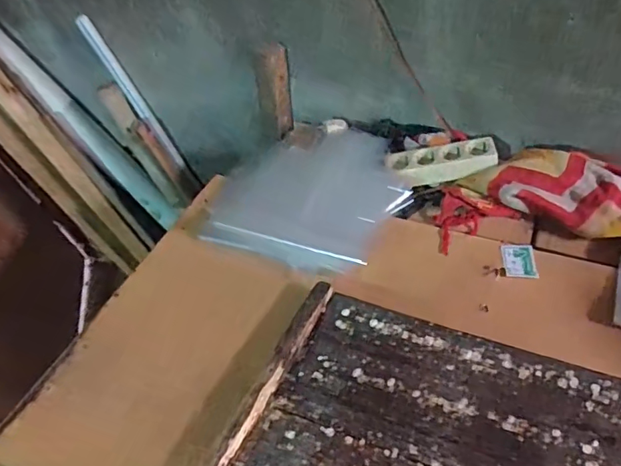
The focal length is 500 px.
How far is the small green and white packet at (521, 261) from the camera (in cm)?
73.2
